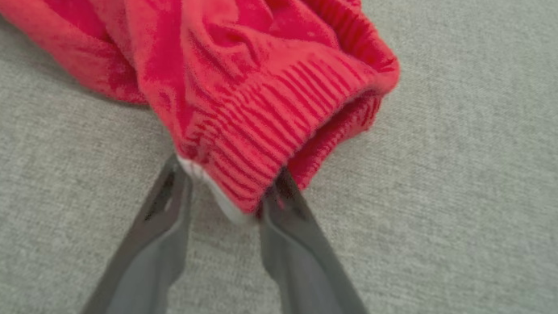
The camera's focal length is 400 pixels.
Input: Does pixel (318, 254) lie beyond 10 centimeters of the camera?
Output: Nope
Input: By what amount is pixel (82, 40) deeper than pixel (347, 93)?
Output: 2.1 centimeters farther.
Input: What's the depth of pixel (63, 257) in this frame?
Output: Roughly 10.2 centimeters.
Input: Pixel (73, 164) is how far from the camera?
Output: Roughly 11.5 centimeters.
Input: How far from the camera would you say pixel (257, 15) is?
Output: Around 12.2 centimeters.
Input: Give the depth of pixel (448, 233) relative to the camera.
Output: 14.0 centimeters, roughly.
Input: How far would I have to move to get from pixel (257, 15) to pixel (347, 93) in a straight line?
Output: I get 4.6 centimeters.
